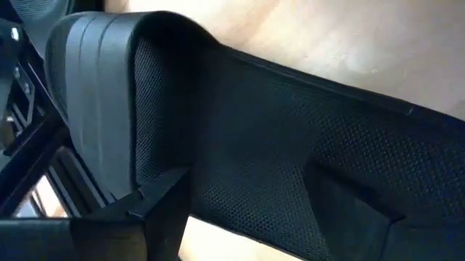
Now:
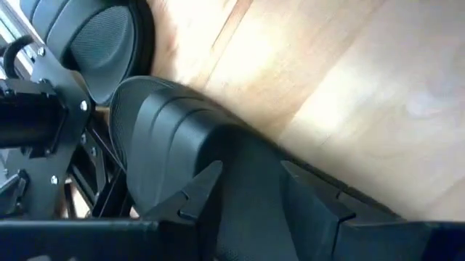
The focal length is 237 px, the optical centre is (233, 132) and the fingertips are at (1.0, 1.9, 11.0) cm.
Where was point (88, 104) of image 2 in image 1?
[19, 33]
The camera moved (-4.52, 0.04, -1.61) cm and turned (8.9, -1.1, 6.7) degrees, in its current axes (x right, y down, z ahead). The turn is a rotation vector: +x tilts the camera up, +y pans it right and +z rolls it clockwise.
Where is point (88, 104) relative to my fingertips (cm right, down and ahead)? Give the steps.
Same point in image 1: (19, 33)
Lens distortion: small
With the camera's turn undone = (19, 33) rotated by (-8.9, 1.1, -6.7) degrees = (28, 98)
Shift in x = 28 − 88 = -60 px
Pixels from centre = 28 − 233 = -205 px
Depth = (focal length × move right − pixels from centre × move ahead) / shift = (237 × (-4.52) − (-205) × (-1.61)) / (-60) = (-1071.24 − 330.05) / (-60) = -1401.29 / (-60) = 23.4 cm
Right of the camera ≈ -14.6 cm
Down from the camera ≈ -2.8 cm
Offset = (right, down, depth) − fingertips = (-14.6, -2.8, 23.4) − (1.0, 1.9, 11.0) = (-15.6, -4.7, 12.4) cm
Would the fingertips close on that exact spot? no
